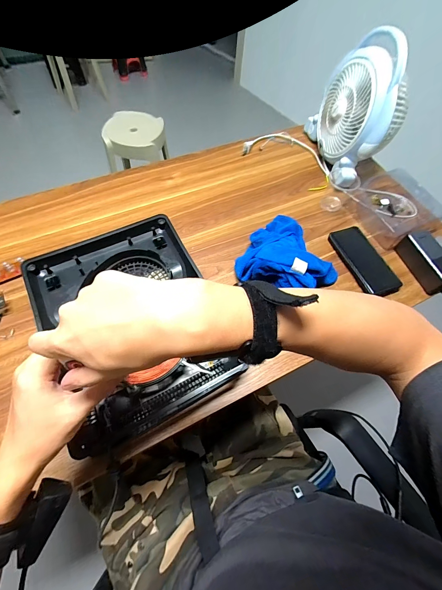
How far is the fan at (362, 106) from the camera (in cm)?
67.3
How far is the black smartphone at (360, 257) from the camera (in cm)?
59.5
